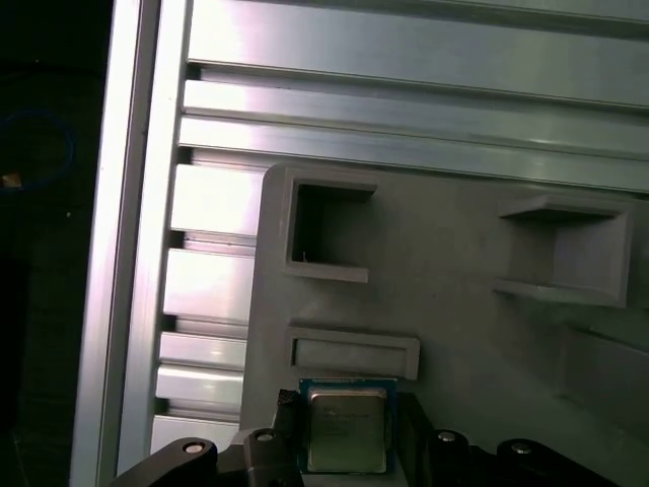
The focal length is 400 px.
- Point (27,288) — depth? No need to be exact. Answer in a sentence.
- The estimated depth of point (27,288) from the camera is 104 cm.
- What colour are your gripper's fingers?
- Black
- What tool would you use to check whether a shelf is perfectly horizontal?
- A spirit level
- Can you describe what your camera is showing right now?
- A black gripper holds a square computer chip with a metal top over a grey fixture with raised holders, which sits on a slotted silver metal surface.
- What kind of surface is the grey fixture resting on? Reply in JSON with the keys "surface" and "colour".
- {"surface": "slotted metal profiles", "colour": "silver"}
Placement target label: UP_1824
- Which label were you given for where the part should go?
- UP_1824
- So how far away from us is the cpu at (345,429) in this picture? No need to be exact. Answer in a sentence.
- Seen from the camera, the cpu at (345,429) lies at a depth of 15 cm.
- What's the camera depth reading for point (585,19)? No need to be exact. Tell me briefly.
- The depth at point (585,19) is 19 cm.
